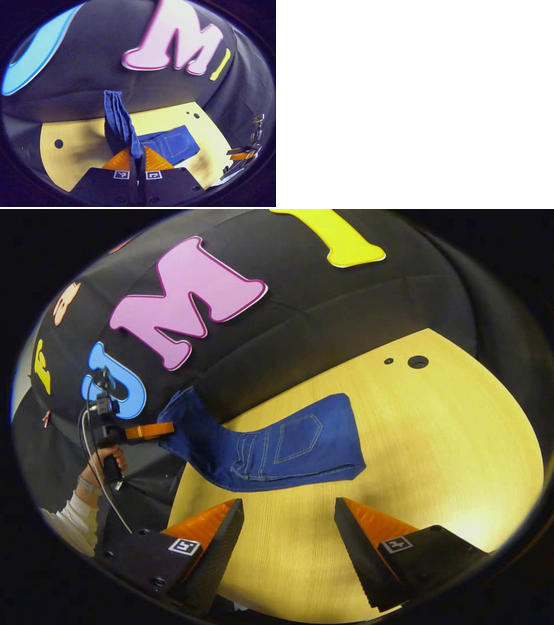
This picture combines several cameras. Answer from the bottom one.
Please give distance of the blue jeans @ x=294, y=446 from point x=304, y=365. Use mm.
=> My estimate is 265 millimetres.
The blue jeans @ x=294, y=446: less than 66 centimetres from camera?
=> Yep.
